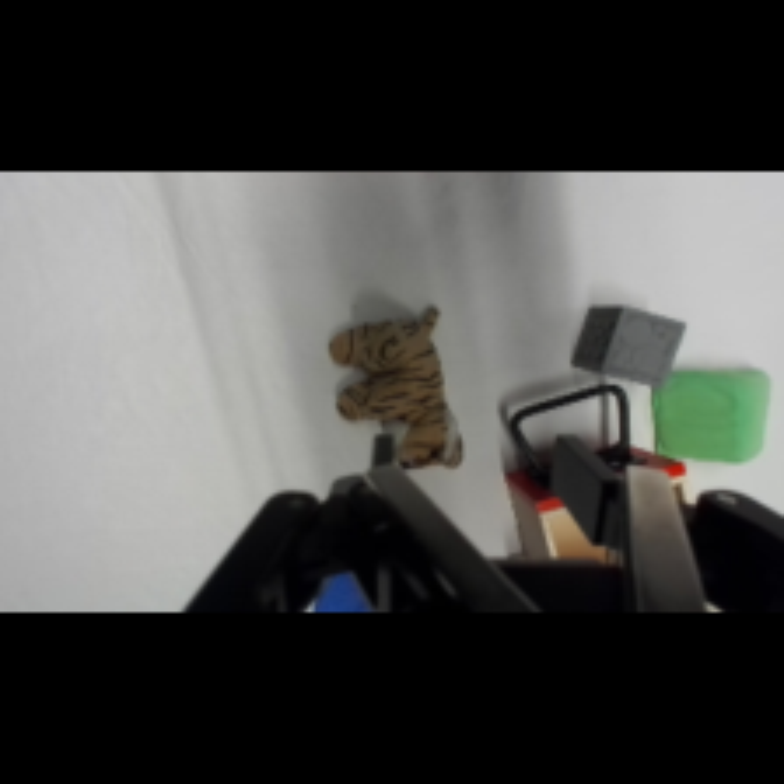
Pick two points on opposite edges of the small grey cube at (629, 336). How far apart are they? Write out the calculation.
True span ≈ 5.5 cm
Opposite edges: (618, 376), (637, 309)
Span in the image = sqrt((637 - 618)^2 + (376 - 309)^2) = 70 px
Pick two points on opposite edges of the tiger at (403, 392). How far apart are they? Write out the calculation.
True span ≈ 9.0 cm
Opposite edges: (336, 404), (443, 386)
Span in the image = sqrt((443 - 336)^2 + (404 - 386)^2) = 109 px
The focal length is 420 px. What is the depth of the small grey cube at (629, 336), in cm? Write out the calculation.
Depth = focal length * true span / span in the image = 420 * 5.5 / 70 = 33.0 cm
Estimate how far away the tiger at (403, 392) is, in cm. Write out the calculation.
Depth = focal length * true span / span in the image = 420 * 9.0 / 109 = 34.7 cm
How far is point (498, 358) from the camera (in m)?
0.387
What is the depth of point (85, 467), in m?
0.385
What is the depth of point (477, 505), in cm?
41.1
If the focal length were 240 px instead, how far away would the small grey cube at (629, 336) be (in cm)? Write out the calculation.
Depth = focal length * true span / span in the image = 240 * 5.5 / 70 = 18.9 cm
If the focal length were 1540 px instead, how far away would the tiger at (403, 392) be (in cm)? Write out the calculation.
Depth = focal length * true span / span in the image = 1540 * 9.0 / 109 = 127.2 cm
